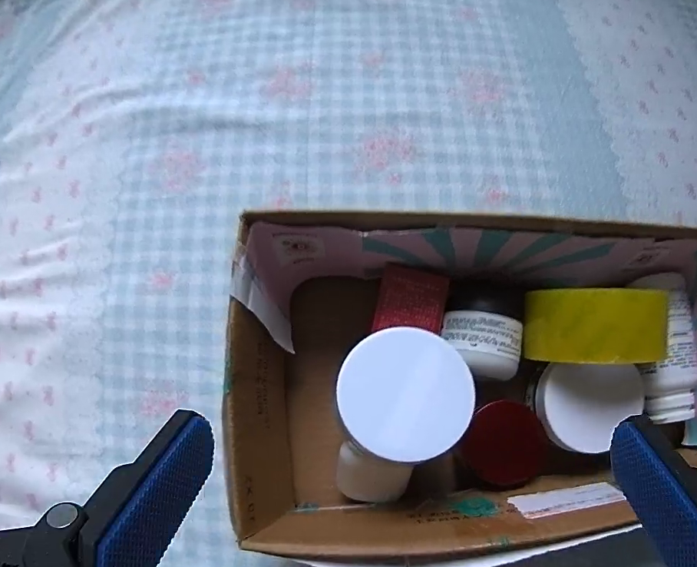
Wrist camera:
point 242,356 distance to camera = 234 mm
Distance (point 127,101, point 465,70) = 312 mm
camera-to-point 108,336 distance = 327 mm
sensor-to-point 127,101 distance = 388 mm
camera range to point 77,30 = 429 mm
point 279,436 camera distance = 274 mm
